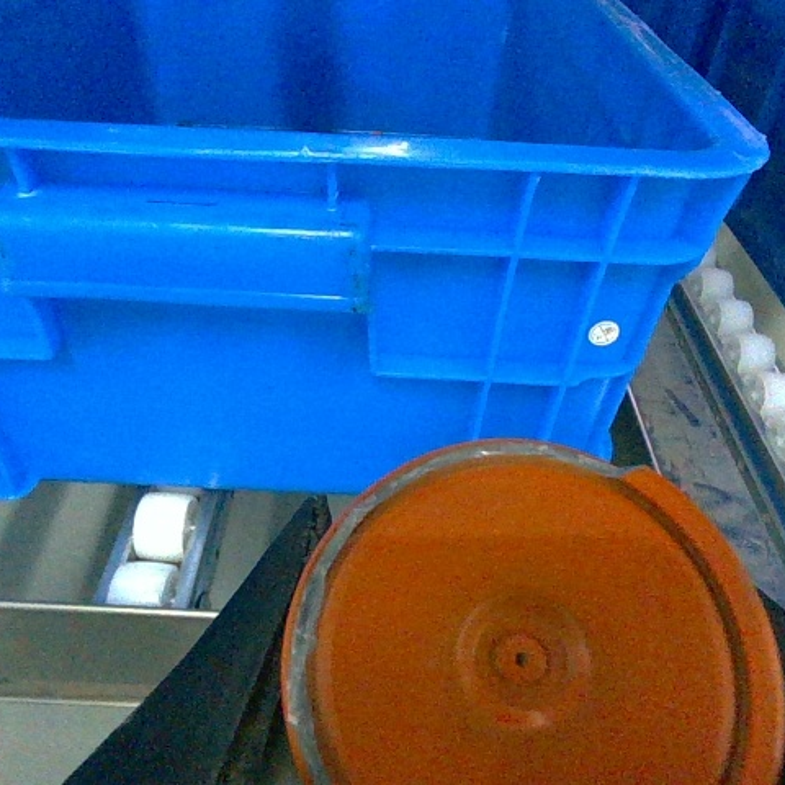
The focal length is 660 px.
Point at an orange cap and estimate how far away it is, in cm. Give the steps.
Position in the image: (533, 628)
Edge pixels: (290, 613), (764, 613)
Size in the image = 764 - 290 = 474 px
Physical size ≈ 4.7 cm
Depth = focal length × physical size / size in the image = 660 × 4.7 / 474 = 6.5 cm
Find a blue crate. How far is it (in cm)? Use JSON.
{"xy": [257, 246], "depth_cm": 16.9}
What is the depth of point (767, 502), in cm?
32.1
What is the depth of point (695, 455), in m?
0.338
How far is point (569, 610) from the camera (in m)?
0.064
